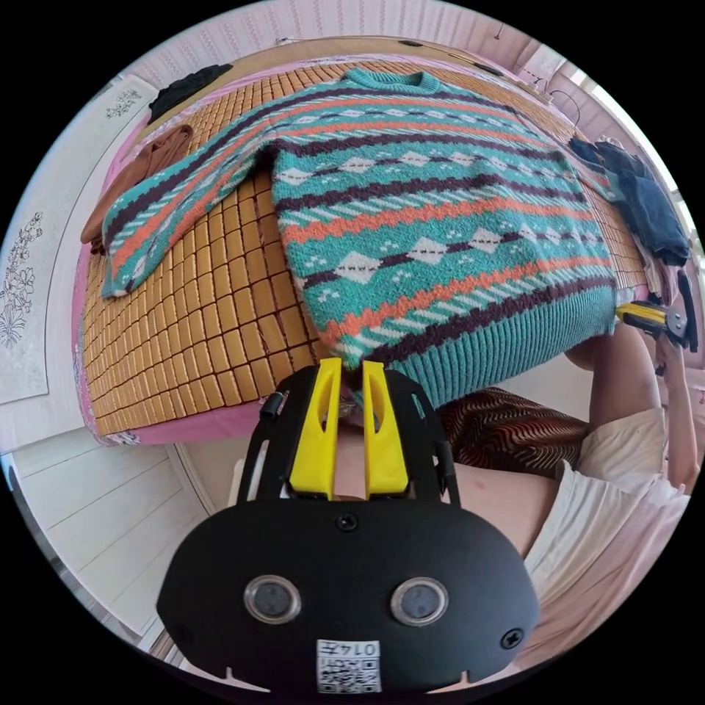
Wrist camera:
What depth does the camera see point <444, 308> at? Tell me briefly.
Maybe 0.175 metres.

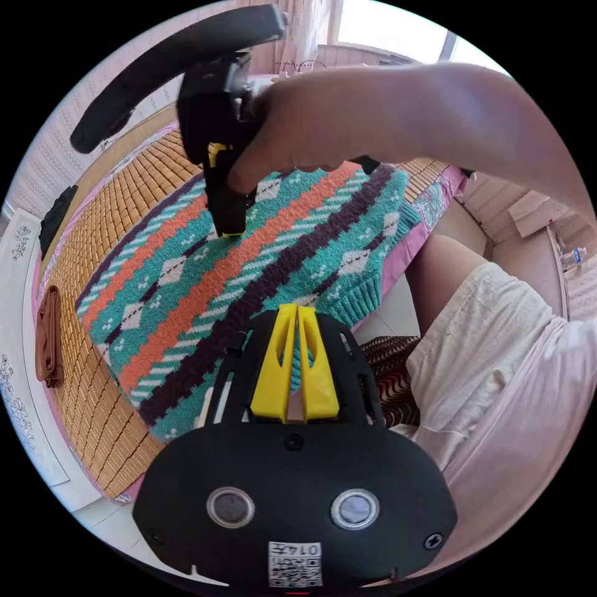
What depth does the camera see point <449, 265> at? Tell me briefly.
Maybe 0.231 metres.

